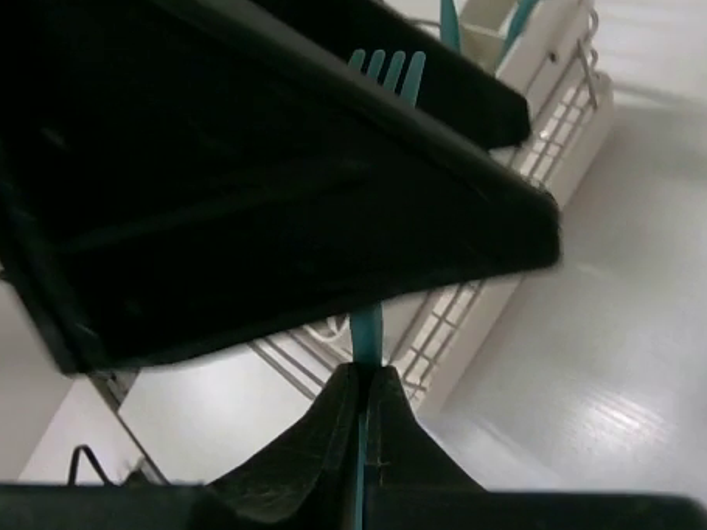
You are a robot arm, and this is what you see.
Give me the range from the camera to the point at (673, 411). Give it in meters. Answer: ~0.366 m
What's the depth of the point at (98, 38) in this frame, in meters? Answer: ~0.092 m
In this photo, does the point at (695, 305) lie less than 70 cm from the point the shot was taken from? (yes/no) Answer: yes
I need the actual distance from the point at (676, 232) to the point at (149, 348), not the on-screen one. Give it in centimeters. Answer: ~40.1 cm
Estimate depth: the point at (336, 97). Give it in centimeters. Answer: ~9.4 cm
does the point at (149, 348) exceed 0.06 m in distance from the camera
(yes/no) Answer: yes
